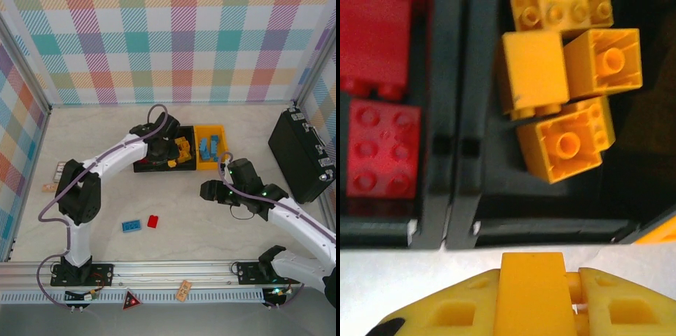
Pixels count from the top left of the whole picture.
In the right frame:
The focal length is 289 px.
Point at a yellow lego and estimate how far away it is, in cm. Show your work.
Position in the image: (533, 309)
Edge pixels: (496, 302), (571, 302)
Span in the image = 571 - 496 = 75 px
True span: about 1.8 cm
Distance from the camera = focal length * true span / span in the image = 289 * 1.8 / 75 = 6.9 cm
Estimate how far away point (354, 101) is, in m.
0.139
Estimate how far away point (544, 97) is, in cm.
15.6
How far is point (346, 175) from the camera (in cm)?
15.7
